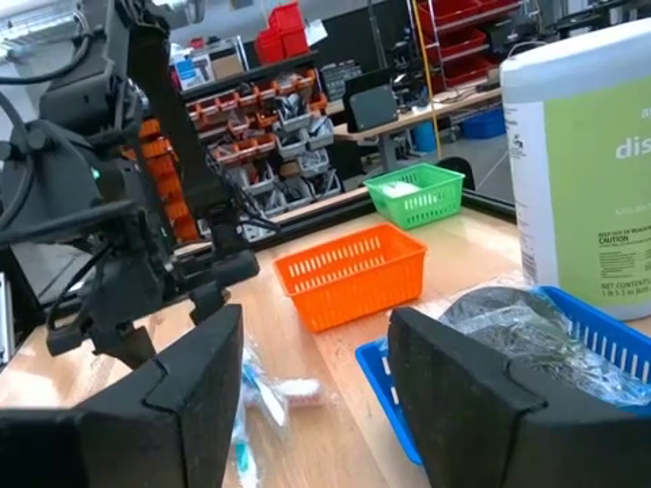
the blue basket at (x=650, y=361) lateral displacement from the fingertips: Right by 196 mm
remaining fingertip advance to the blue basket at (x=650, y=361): 105 mm
